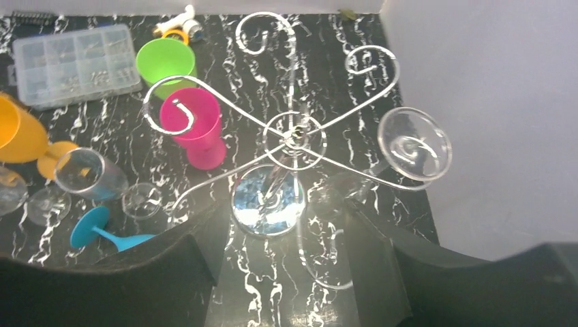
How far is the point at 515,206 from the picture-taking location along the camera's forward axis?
41.5 centimetres

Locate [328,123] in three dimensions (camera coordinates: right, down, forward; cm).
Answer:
(8.2, -9.1, 62.6)

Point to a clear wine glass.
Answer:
(415, 144)

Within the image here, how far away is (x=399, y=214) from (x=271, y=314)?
12.22 inches

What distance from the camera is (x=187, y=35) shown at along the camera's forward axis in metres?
0.625

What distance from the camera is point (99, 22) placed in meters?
0.631

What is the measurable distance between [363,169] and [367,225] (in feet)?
1.703

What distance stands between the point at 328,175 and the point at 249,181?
6.32 inches

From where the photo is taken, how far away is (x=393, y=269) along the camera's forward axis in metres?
0.088

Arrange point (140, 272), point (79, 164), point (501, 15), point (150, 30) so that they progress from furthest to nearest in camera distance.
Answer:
1. point (150, 30)
2. point (501, 15)
3. point (79, 164)
4. point (140, 272)

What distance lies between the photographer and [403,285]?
8.2 cm

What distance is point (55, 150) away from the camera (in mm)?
540

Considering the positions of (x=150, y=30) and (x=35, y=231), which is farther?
(x=150, y=30)

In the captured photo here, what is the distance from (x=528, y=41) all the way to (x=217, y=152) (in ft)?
1.644

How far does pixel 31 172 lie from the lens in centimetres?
52.7

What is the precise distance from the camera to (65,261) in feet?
1.622

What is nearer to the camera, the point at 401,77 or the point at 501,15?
the point at 501,15

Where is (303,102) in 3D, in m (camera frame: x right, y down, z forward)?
(0.031, -0.139, 0.641)
